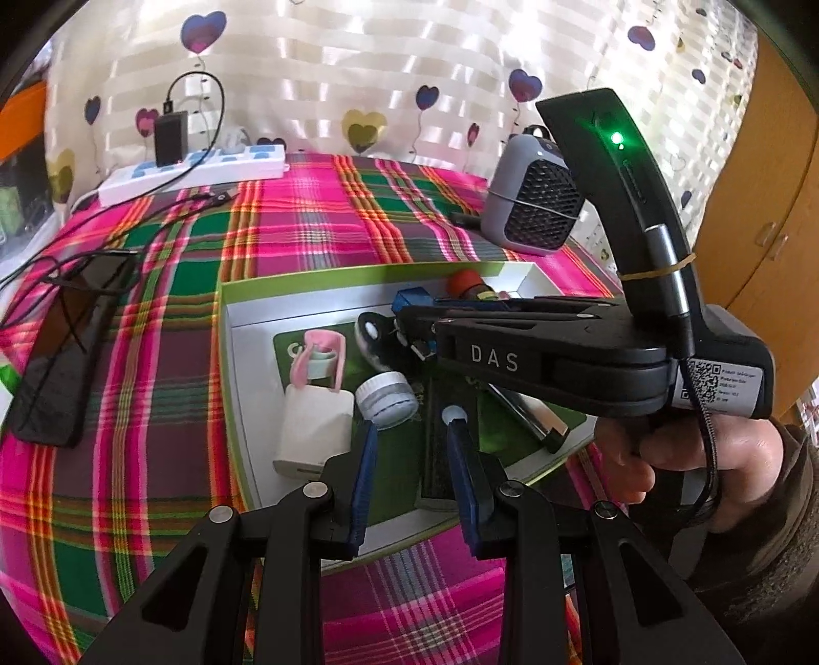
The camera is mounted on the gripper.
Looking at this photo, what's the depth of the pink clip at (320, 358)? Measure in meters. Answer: 0.137
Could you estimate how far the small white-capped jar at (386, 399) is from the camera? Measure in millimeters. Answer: 144
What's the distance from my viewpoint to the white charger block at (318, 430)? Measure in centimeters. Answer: 12.5
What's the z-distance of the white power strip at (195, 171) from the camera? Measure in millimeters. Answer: 258
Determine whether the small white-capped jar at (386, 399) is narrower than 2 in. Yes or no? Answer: yes
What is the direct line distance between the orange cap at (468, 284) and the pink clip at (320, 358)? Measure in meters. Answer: 0.118
